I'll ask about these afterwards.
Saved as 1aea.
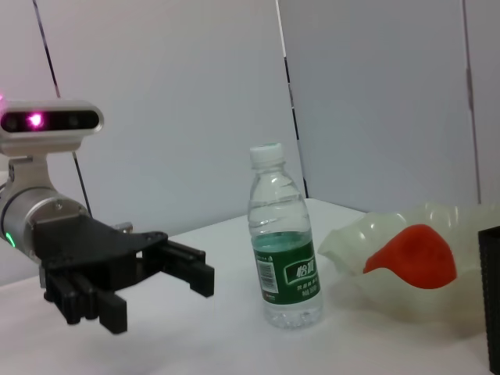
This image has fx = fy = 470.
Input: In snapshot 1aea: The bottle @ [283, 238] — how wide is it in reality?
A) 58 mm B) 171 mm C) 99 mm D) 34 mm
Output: A
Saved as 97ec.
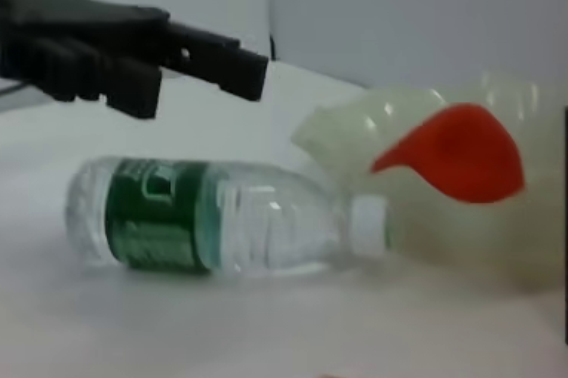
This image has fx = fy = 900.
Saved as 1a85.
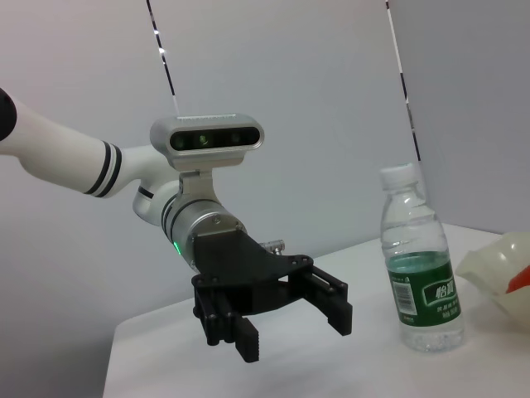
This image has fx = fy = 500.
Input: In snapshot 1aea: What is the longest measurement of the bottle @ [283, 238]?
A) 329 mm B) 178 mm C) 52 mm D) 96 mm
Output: B
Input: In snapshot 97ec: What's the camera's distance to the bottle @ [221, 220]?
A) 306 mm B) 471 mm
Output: B
